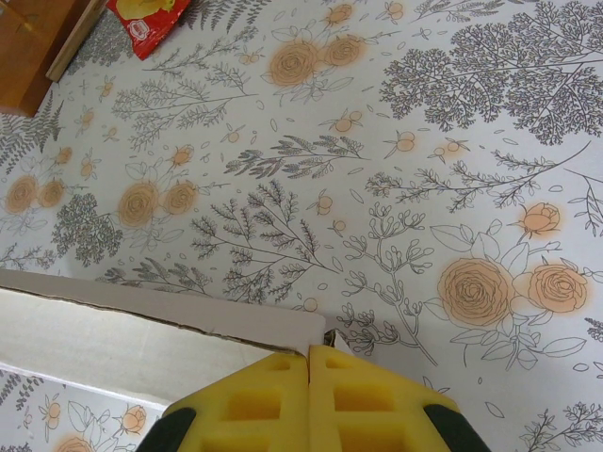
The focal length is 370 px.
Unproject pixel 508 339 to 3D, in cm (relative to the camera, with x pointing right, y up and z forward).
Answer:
(11.0, -6.1, 19.6)

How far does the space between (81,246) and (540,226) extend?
341mm

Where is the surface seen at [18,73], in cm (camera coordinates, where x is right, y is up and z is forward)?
(-30.7, 16.3, 39.0)

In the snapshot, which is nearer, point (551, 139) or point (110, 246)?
point (551, 139)

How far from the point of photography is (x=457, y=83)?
0.250 meters

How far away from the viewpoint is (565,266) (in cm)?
19.8

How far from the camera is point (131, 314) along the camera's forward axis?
0.121 meters

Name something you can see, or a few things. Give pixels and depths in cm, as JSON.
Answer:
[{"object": "packet", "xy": [150, 19], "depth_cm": 35.4}, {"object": "board", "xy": [33, 48], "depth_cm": 39.6}]

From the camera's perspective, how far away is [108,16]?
401mm

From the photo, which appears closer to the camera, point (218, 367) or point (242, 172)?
point (218, 367)

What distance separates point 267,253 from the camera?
255 mm

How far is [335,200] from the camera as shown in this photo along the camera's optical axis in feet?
0.825

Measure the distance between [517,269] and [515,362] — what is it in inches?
1.95

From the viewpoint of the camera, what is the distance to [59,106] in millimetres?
380

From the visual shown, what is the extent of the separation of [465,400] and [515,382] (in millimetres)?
27

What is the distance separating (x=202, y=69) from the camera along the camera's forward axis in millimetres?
331

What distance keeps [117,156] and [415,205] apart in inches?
10.38

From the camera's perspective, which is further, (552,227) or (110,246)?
(110,246)
